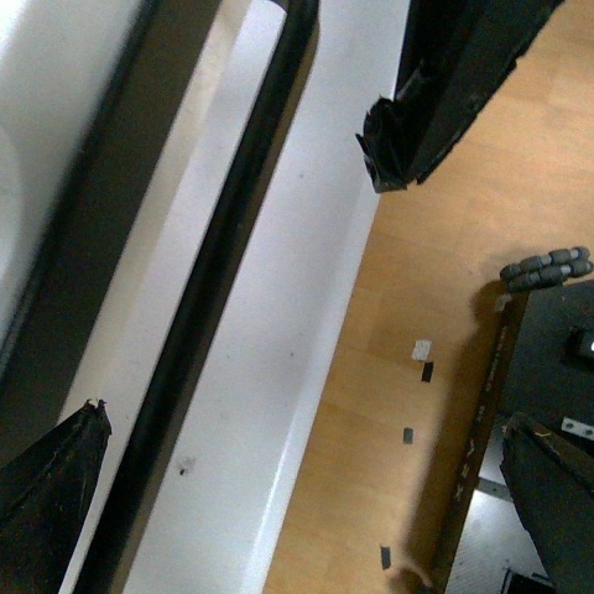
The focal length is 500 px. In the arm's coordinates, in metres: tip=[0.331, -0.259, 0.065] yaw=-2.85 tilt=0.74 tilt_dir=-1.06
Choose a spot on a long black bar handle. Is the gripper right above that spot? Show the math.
Long black bar handle: at (246, 161)
Spot straight below the gripper: (323, 404)
Error right in the image ~ -0.011 m
Error up in the image ~ 0.053 m
Image right, in the arm's axes = (cos(yaw), sin(yaw)) = (cos(-2.85), sin(-2.85)) = (-0.958, -0.287)
Image up, in the arm's axes = (-sin(yaw), cos(yaw)) = (0.287, -0.958)
Move = error right * image right + error up * image up = -0.011 * (-0.958, -0.287) + 0.053 * (0.287, -0.958) = (0.026, -0.048) m
Goal = tip + move = (0.331, -0.259) + (0.026, -0.048) = (0.357, -0.307) m
Distance to move = sqrt(0.026**2 + (-0.048)**2) = 0.055 m
Lined up (within 0.02 m)? 0.055 >= 0.02, so no
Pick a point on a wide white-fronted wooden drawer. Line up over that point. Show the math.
Wide white-fronted wooden drawer: at (279, 348)
Spot straight below the gripper: (323, 404)
Error right in the image ~ -0.023 m
Error up in the image ~ 0.028 m
Image right, in the arm's axes = (cos(yaw), sin(yaw)) = (cos(-2.85), sin(-2.85)) = (-0.958, -0.287)
Image up, in the arm's axes = (-sin(yaw), cos(yaw)) = (0.287, -0.958)
Move = error right * image right + error up * image up = -0.023 * (-0.958, -0.287) + 0.028 * (0.287, -0.958) = (0.030, -0.020) m
Goal = tip + move = (0.331, -0.259) + (0.030, -0.020) = (0.361, -0.279) m
Distance to move = sqrt(0.030**2 + (-0.020)**2) = 0.036 m
Lined up before the move (within 0.02 m)? 0.036 >= 0.02, so no
